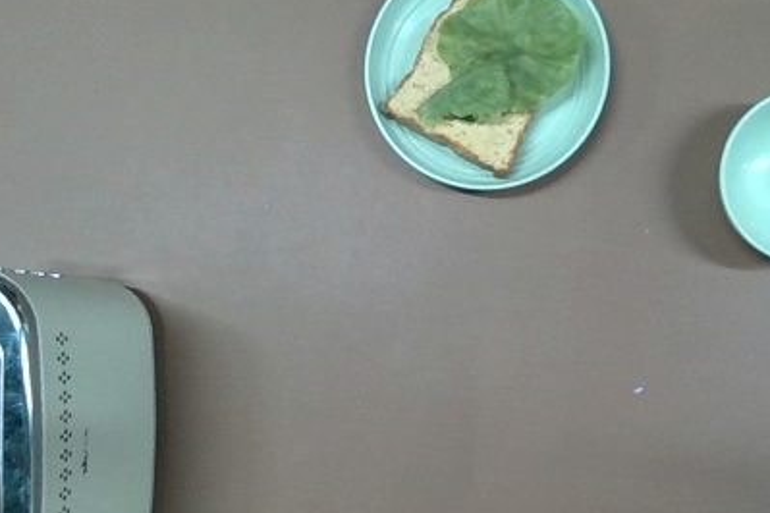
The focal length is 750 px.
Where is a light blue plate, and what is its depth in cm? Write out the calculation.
Pixel: (564, 124)
Edges: (365, 68), (608, 68)
Size in pixels = 608 - 365 = 243 px
True size ≈ 20.0 cm
Distance from the camera = focal length × true size / size in pixels = 750 × 20.0 / 243 = 61.7 cm
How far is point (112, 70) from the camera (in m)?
0.653
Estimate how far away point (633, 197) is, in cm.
62.2
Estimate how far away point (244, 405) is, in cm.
64.6
